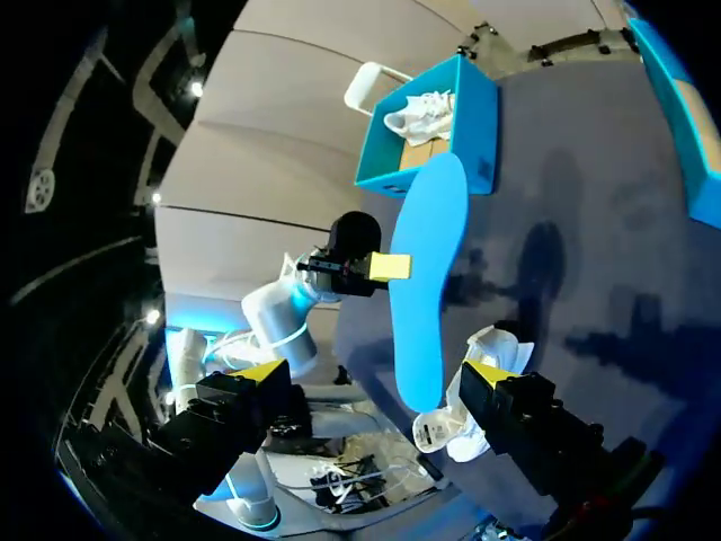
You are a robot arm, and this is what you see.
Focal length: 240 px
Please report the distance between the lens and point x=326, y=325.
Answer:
Roughly 2.193 m.
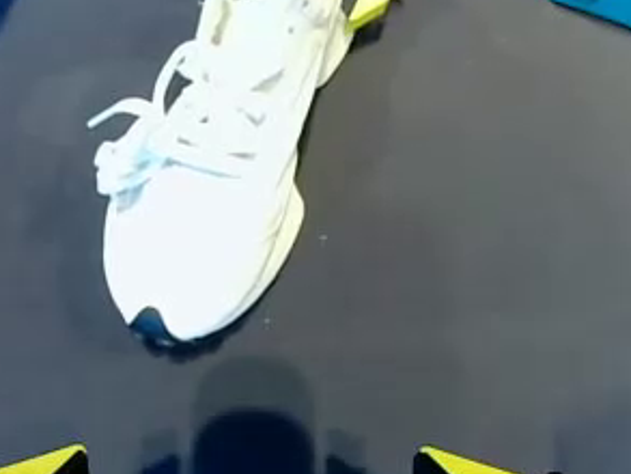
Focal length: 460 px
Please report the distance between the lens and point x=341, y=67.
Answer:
Roughly 0.335 m.
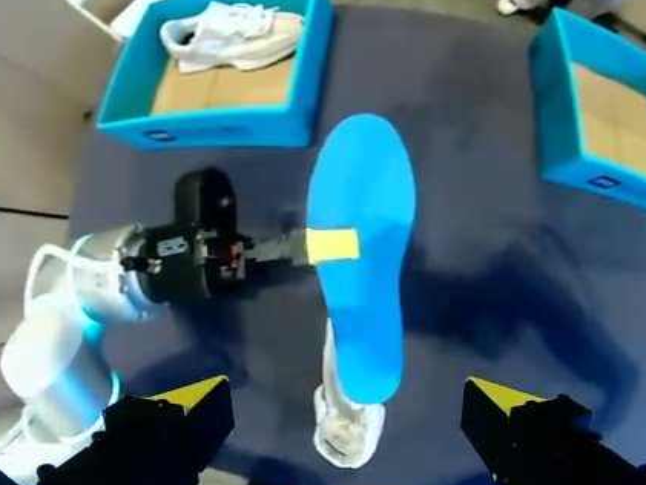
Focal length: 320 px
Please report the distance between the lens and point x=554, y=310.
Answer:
Roughly 0.454 m.
